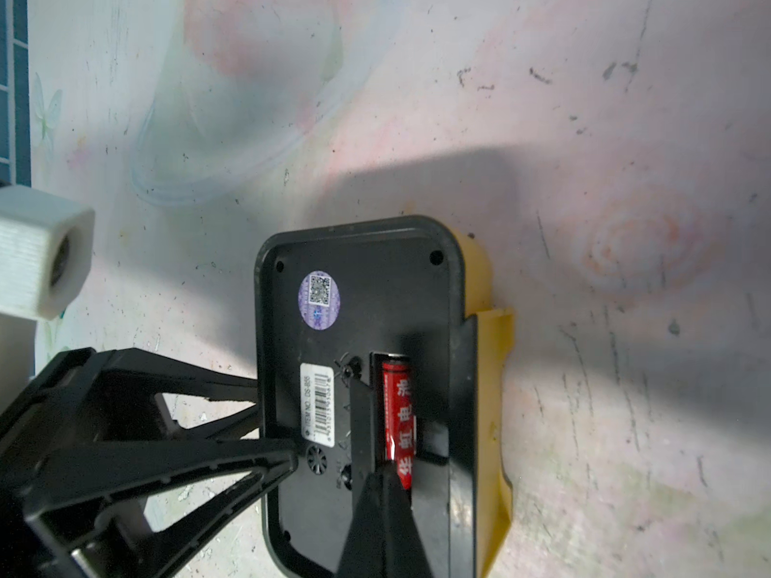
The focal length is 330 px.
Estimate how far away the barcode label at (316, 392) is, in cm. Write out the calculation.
Physical size ≈ 3.2 cm
Opposite edges: (316, 365), (318, 443)
Size in pixels = √((318 − 316)² + (443 − 365)²) = 78 px
Distance = focal length × physical size / size in pixels = 330 × 3.2 / 78 = 13.5 cm
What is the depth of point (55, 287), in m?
0.096
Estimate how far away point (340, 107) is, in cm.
17.5
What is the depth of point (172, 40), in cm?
26.1
